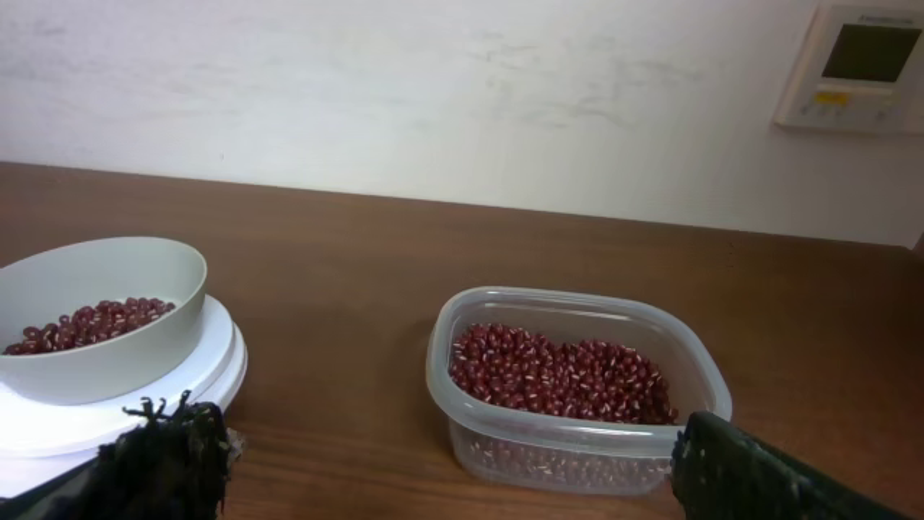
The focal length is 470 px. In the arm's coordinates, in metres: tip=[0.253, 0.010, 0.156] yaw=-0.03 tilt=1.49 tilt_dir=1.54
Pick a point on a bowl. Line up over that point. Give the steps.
Bowl: pixel (81, 273)
Where the gripper would land: below the picture
Gap right in the picture ≈ -0.242 m
Gap up in the picture ≈ 0.191 m
Picture right, in the arm's axes = (cos(yaw), sin(yaw)) = (cos(-0.03), sin(-0.03)) = (1.000, -0.030)
Picture up, in the arm's axes = (-sin(yaw), cos(yaw)) = (0.030, 1.000)
Move = gap right · picture right + gap up · picture up = -0.242 · (1.000, -0.030) + 0.191 · (0.030, 1.000) = (-0.236, 0.198) m
Goal = tip + move = (0.253, 0.010) + (-0.236, 0.198) = (0.017, 0.208) m
Length of the move = √((-0.236)² + 0.198²) = 0.308 m
Lined up before moving (within 0.02 m)? 0.308 ≥ 0.02, so no
